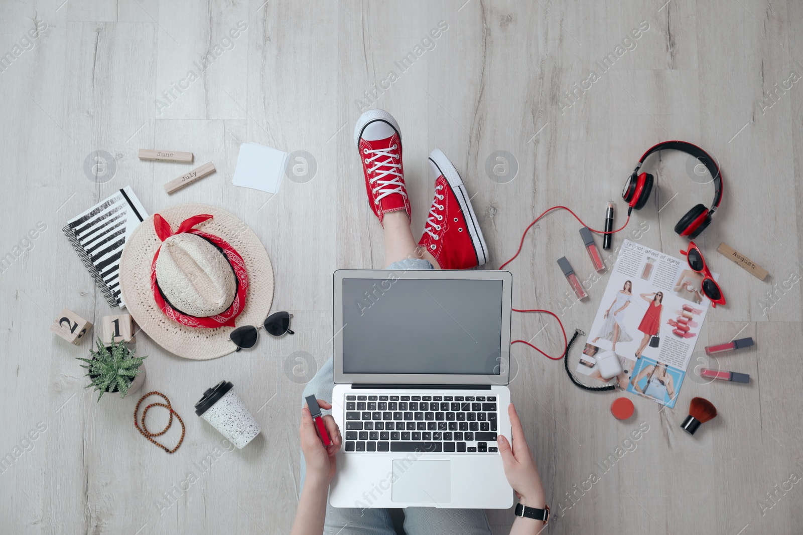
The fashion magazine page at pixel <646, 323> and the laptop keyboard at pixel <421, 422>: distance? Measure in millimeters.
It's about 559 millimeters.
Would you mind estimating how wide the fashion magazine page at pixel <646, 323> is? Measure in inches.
Somewhere near 8.5 inches.
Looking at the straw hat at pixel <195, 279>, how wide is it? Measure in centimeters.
29.7 centimeters or so.
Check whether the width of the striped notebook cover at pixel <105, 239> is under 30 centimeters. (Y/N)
Y
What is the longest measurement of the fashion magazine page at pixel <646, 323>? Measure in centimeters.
Best guess, 30.3 centimeters.
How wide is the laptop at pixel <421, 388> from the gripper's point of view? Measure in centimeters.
The laptop at pixel <421, 388>: about 28.8 centimeters.
